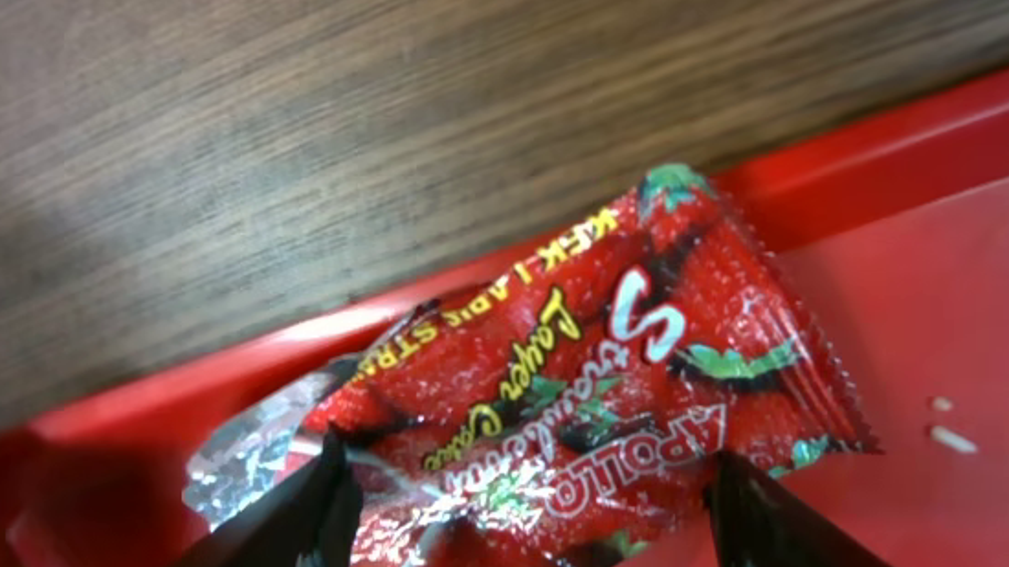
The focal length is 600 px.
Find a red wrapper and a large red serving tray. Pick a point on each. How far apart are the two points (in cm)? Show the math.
Red wrapper: at (536, 415), depth ~ 8.3 cm
Large red serving tray: at (940, 213), depth ~ 9.0 cm
Offset across the image ~ 6.8 cm
Depth offset = 9.0 - 8.3 = 0.7 cm
Distance = sqrt(offset across the image**2 + depth offset**2) = sqrt(6.8**2 + 0.7**2) = 6.8 cm
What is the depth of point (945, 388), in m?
0.093
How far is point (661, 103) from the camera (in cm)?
9.6
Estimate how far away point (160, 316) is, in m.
0.113
